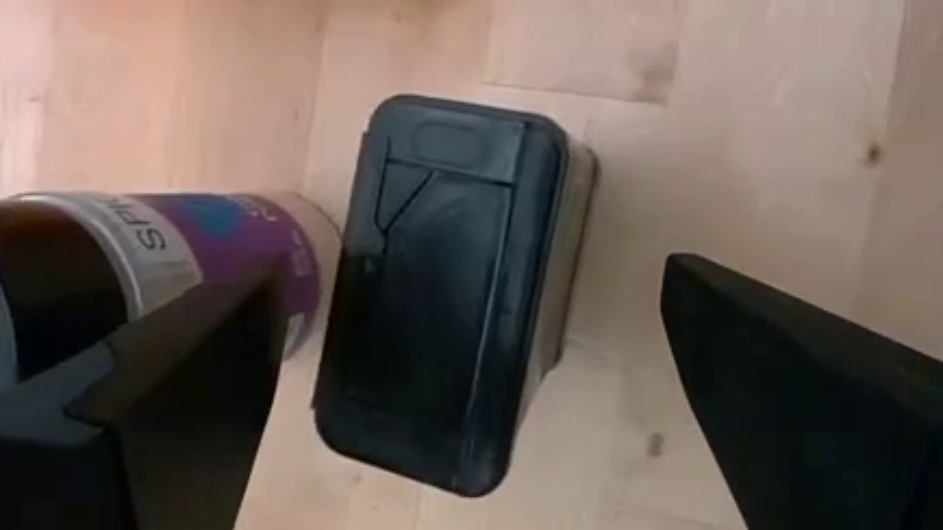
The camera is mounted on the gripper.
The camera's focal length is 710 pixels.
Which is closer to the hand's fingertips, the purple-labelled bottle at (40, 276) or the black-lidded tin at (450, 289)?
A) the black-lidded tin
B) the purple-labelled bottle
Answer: A)
